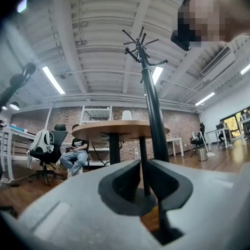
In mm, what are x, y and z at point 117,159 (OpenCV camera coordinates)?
(-58, 237, 496)

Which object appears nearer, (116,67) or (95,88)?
(116,67)

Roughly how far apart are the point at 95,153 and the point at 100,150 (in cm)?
49.2

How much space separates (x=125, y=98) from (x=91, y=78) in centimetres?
136.9

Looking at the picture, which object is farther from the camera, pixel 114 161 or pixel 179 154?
pixel 179 154

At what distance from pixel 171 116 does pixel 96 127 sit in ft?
11.096

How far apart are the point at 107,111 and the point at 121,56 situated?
1.541 metres

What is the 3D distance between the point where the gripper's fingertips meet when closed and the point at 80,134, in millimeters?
477

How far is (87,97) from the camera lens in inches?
99.95

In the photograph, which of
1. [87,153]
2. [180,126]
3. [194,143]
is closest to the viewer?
[87,153]

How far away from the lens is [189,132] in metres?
2.674

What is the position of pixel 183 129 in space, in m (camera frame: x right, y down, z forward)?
(2.624, 0.221, 2.699)

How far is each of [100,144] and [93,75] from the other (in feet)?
7.257

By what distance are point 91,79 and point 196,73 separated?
349.2 centimetres

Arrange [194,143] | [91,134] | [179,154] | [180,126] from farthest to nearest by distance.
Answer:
[180,126]
[179,154]
[194,143]
[91,134]

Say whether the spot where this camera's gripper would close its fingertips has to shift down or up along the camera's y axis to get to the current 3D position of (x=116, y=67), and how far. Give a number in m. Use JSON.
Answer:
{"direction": "up", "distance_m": 1.681}

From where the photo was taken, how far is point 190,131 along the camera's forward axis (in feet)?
8.872

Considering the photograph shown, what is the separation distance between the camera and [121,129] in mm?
413

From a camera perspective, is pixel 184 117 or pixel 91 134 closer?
pixel 91 134

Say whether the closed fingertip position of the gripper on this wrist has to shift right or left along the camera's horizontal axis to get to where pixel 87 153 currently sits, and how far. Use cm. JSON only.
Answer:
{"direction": "left", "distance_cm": 75.0}

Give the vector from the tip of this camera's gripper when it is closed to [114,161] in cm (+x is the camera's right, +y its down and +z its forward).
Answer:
(-10.6, 20.3, 38.1)

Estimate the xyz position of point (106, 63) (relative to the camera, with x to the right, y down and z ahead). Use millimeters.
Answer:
(-576, -1670, 1678)

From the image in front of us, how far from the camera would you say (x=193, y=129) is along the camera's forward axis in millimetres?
2743

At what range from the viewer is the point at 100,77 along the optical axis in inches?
84.93

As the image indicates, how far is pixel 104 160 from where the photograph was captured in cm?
217.8

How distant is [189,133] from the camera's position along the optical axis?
2.660 meters

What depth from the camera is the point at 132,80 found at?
2.241 m
